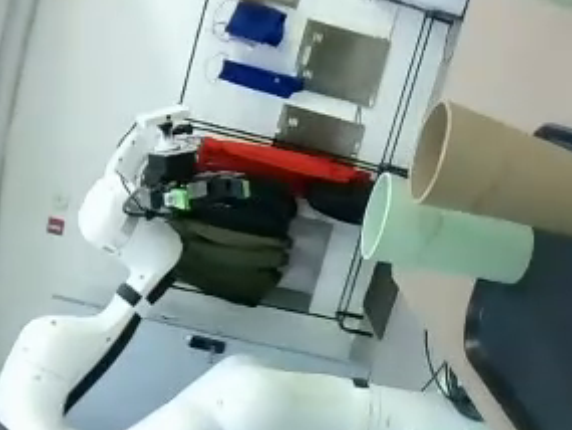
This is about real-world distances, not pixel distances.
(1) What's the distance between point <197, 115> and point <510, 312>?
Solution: 381 centimeters
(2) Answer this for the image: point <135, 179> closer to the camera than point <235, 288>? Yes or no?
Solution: Yes
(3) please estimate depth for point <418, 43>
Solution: 430 centimeters
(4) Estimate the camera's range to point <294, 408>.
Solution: 97 centimeters
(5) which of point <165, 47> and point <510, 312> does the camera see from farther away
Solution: Point <165, 47>
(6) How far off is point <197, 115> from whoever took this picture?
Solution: 437 centimeters
